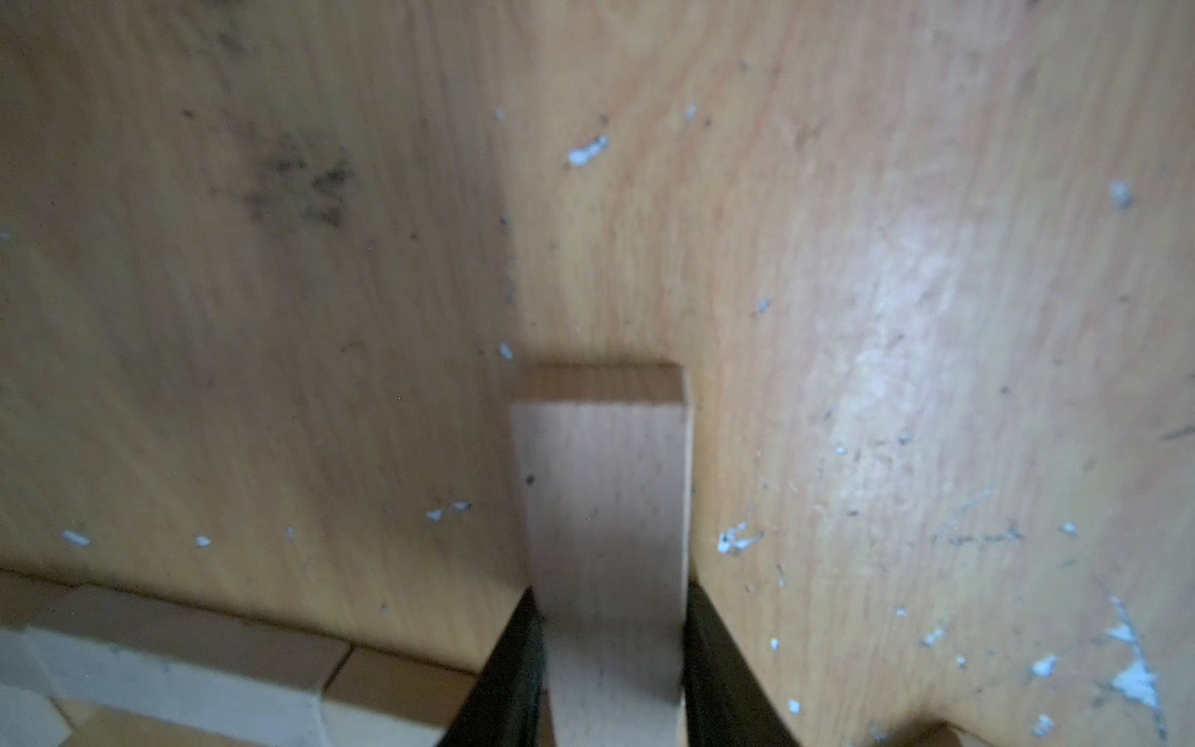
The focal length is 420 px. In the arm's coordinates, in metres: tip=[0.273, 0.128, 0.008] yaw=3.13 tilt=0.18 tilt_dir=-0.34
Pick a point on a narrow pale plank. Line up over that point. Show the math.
Narrow pale plank: pixel (620, 673)
Going straight down, the gripper lands at: (606, 608)
Offset right in the picture ≈ 0.005 m
Offset up in the picture ≈ -0.001 m
Picture right, in the arm's axes = (cos(yaw), sin(yaw)) = (cos(3.13), sin(3.13)) = (-1.000, 0.012)
Picture up, in the arm's axes = (-sin(yaw), cos(yaw)) = (-0.012, -1.000)
Move = offset right × picture right + offset up × picture up = 0.005 × (-1.000, 0.012) + (-0.001) × (-0.012, -1.000) = (-0.005, 0.001) m
New position = tip + move = (0.273, 0.128) + (-0.005, 0.001) = (0.268, 0.129) m
Distance to move = √((-0.005)² + 0.001²) = 0.005 m
Lined up already (within 0.02 m)? 0.005 < 0.02, so yes
